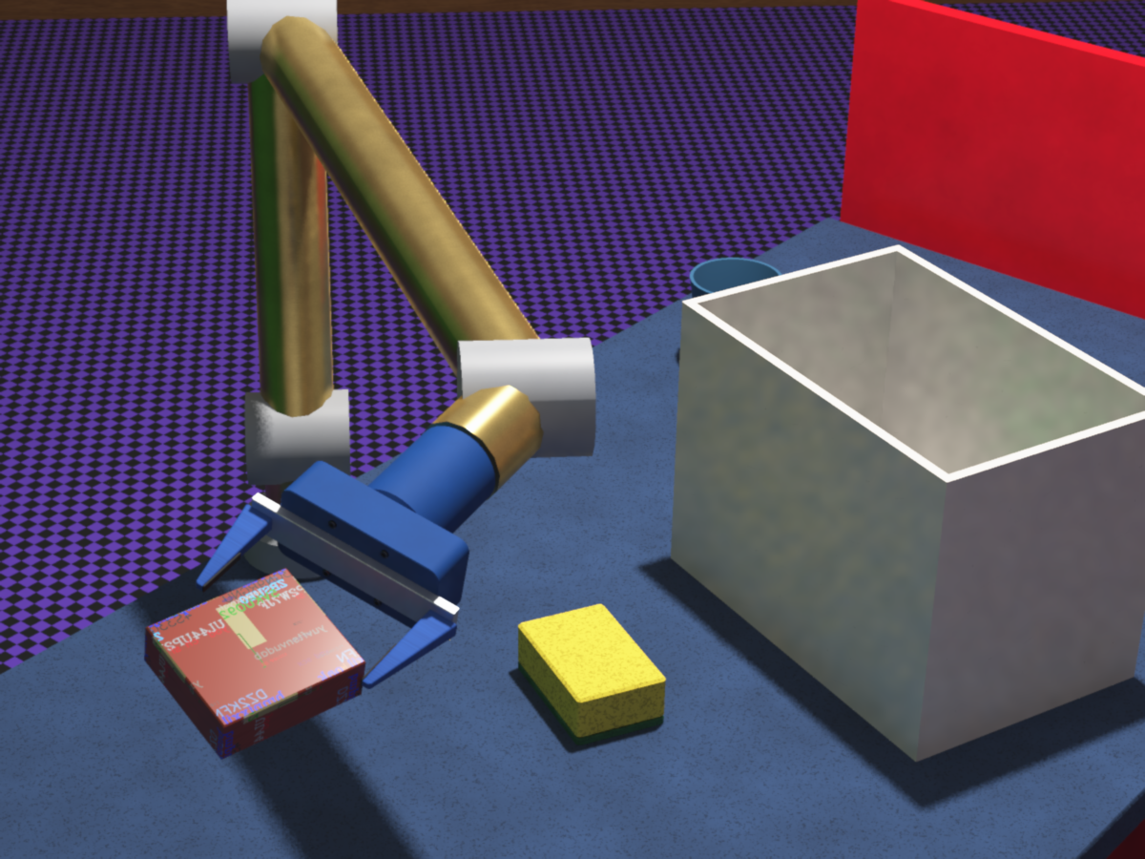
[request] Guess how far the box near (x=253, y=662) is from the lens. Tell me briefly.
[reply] About 1.20 m.
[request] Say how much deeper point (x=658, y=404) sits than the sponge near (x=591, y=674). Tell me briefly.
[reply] About 0.42 m.
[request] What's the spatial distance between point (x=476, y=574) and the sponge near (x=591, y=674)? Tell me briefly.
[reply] Approximately 0.21 m.
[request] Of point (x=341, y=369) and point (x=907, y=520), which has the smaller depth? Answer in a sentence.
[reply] Point (x=907, y=520) is in front.
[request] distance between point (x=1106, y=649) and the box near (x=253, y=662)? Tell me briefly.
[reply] About 0.72 m.
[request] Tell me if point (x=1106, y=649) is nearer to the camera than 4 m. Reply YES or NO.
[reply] YES
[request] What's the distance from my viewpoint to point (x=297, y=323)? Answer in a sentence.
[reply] It's about 1.74 m away.
